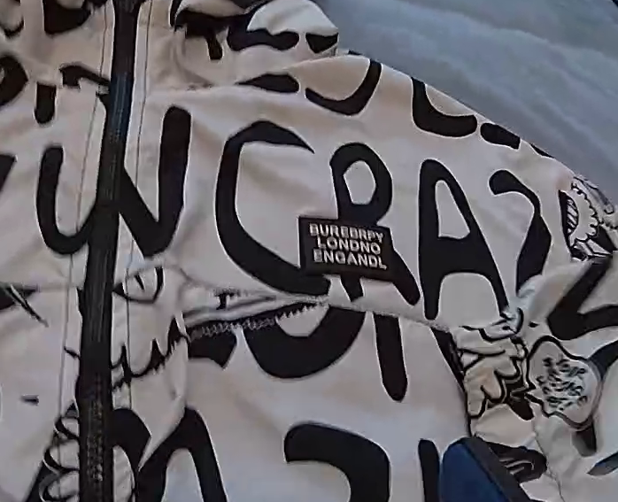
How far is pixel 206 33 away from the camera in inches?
12.58

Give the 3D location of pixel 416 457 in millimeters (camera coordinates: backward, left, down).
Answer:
(-200, -44, 79)

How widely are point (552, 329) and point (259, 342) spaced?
0.146 meters

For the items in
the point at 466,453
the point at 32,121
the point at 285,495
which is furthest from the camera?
the point at 32,121

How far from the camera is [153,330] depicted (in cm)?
20.7

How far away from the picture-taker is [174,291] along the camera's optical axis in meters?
0.221

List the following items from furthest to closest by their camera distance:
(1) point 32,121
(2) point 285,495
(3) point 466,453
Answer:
(1) point 32,121, (2) point 285,495, (3) point 466,453

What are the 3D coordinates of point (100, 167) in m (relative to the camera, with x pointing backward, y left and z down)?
(-0.253, 0.102, -0.042)

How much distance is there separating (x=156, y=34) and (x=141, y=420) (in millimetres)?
235

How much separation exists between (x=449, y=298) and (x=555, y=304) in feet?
0.192

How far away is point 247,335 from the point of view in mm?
215

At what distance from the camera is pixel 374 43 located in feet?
1.244

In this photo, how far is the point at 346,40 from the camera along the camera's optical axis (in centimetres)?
37.3

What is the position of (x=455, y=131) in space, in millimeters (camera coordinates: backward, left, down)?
(-337, -96, -76)

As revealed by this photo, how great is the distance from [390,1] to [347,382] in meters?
0.353

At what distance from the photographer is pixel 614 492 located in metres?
0.194

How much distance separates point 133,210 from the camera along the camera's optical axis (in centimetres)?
24.3

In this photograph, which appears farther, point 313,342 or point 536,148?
point 536,148

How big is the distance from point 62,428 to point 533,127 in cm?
35.3

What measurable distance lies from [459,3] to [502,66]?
105 millimetres

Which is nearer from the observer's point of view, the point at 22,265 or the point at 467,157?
the point at 22,265

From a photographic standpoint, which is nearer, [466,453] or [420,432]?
[466,453]

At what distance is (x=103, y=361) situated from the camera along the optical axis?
0.639 ft
